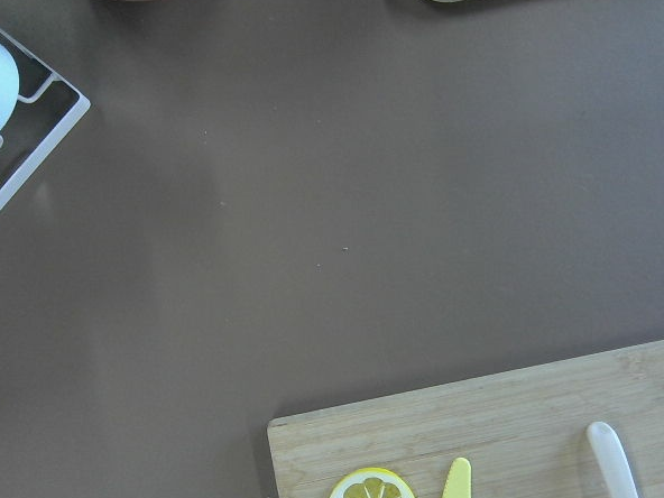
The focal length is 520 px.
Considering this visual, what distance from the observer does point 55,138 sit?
0.359 metres

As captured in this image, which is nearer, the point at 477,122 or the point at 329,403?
the point at 329,403

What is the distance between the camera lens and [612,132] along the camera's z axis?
0.379m

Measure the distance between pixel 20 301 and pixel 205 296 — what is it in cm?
12.5

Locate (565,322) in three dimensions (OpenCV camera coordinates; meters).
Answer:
(0.162, 0.051, 0.363)

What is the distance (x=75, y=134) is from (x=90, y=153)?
17mm

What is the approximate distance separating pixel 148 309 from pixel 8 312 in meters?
0.095

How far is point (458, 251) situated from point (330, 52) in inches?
6.66

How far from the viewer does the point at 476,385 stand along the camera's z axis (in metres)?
0.341

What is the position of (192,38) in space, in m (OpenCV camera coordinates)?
(-0.100, -0.151, 0.375)

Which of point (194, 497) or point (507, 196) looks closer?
point (194, 497)

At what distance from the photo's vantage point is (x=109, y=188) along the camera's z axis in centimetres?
36.1

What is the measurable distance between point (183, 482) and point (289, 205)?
199 mm

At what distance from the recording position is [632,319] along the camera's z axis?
0.365m

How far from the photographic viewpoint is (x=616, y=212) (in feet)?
1.223

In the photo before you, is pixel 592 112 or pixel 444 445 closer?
pixel 444 445

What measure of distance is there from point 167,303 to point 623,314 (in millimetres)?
315

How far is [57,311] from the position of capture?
351 millimetres

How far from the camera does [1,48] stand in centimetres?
29.4

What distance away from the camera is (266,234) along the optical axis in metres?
0.362

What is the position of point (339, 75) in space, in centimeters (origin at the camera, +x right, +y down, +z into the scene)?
(0.5, -12.4, 37.6)
